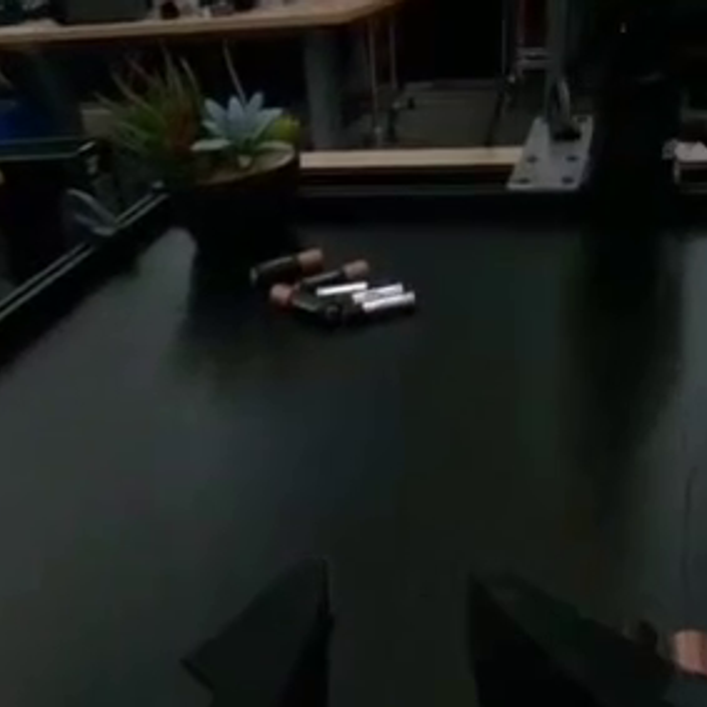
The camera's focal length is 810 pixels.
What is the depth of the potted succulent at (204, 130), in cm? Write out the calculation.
Real size ≈ 14.2 cm
Opposite edges: (160, 71), (286, 239)
Size in pixels = √((286 − 160)² + (239 − 71)²) = 210 px
Depth = focal length × real size ÷ size in pixels = 810 × 14.2 ÷ 210 = 54.8 cm
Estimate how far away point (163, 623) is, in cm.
29.7
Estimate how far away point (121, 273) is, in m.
0.58
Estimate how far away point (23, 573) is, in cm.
32.9
